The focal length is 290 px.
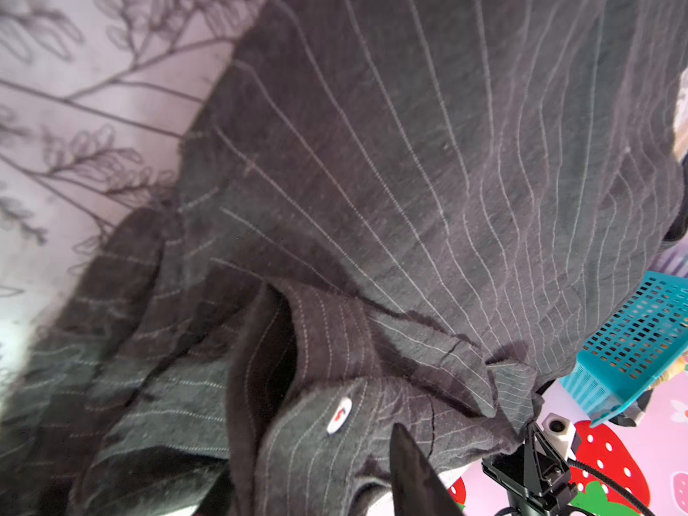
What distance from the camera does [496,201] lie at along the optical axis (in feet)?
0.431

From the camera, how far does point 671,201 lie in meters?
0.233

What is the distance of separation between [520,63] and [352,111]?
0.176 ft

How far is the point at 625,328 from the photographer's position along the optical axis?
0.514 m

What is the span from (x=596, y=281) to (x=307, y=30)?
13.57 inches

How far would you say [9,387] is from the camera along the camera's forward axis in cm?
6.8

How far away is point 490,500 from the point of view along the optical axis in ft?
2.412

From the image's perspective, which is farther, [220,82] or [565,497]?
[565,497]

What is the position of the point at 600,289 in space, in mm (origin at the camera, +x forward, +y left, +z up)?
(306, -258, -31)

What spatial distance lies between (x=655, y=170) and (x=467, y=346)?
0.536 ft

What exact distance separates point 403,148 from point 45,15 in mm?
76

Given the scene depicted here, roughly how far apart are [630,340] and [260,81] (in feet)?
2.223

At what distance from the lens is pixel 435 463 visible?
21.8 cm

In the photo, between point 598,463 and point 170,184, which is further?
point 598,463

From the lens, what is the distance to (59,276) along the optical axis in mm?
63

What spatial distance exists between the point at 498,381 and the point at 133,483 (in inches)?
12.62

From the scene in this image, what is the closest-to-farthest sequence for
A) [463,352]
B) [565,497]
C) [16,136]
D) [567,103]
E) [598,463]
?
[16,136] → [567,103] → [463,352] → [565,497] → [598,463]

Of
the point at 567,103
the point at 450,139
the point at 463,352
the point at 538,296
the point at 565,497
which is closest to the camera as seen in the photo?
the point at 450,139

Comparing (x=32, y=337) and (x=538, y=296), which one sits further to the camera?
(x=538, y=296)

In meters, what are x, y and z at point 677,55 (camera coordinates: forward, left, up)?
(0.165, -0.172, 0.097)

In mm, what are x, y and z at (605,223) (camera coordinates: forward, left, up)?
(212, -180, 22)

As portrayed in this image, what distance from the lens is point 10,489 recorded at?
77 millimetres

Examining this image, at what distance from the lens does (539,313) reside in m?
0.286
